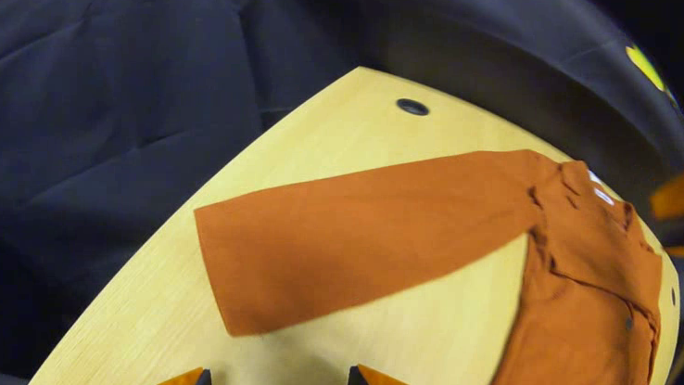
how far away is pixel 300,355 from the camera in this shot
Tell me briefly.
The z-distance from the camera to pixel 300,355 is 0.163 m.
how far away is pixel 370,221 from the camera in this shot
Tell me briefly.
The z-distance from the camera to pixel 370,221 is 0.265 m.
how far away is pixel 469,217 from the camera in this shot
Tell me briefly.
The z-distance from the camera to pixel 469,217 is 0.288 m.
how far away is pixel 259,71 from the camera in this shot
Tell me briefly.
The z-distance from the camera to pixel 259,71 is 0.563 m.
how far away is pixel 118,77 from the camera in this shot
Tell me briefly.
The z-distance from the camera to pixel 118,77 is 0.402 m.
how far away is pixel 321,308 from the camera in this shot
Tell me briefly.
The z-distance from the camera to pixel 321,308 is 0.193 m.
